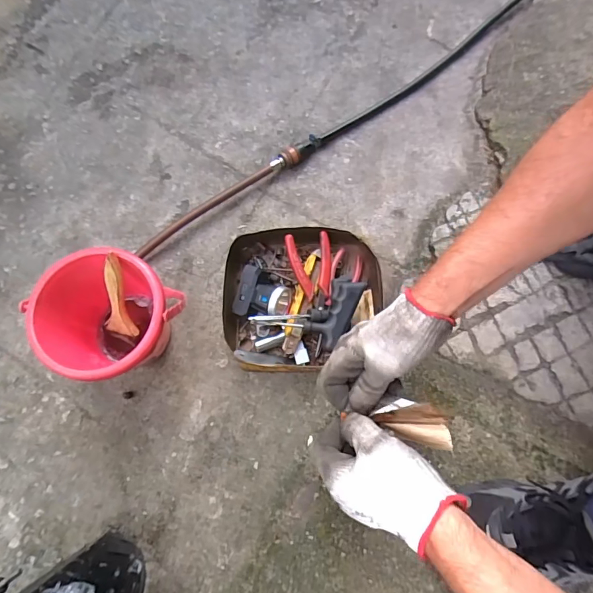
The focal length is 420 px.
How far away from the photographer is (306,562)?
0.50 m

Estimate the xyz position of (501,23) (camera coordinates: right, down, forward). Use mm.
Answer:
(384, -510, 785)

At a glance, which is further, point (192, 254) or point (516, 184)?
point (192, 254)

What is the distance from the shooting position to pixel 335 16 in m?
0.79

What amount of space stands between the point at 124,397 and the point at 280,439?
221mm

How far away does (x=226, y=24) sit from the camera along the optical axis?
0.77 metres

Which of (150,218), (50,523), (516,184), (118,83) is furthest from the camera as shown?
(118,83)

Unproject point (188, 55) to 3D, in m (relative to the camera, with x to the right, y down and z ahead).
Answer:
(-0.191, -0.425, 0.741)

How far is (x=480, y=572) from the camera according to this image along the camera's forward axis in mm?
290

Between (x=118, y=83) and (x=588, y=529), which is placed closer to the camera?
(x=588, y=529)

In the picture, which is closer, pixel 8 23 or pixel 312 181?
pixel 312 181

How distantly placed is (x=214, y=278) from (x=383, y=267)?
257 mm

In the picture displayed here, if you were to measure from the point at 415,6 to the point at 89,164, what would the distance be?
670 millimetres

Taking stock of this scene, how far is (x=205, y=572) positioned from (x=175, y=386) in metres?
0.23

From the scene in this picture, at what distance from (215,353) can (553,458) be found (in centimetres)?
44.4

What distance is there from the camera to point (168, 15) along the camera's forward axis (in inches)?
30.16

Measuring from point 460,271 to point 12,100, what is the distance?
0.79m

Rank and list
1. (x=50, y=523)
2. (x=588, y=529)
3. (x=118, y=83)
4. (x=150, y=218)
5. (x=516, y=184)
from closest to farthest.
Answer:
1. (x=516, y=184)
2. (x=588, y=529)
3. (x=50, y=523)
4. (x=150, y=218)
5. (x=118, y=83)

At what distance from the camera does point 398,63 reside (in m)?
0.76

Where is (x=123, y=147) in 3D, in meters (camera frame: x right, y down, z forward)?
(-0.285, -0.244, 0.690)

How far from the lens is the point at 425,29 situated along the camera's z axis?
31.01 inches

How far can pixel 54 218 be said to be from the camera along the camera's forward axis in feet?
2.14

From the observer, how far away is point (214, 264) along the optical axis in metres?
0.63
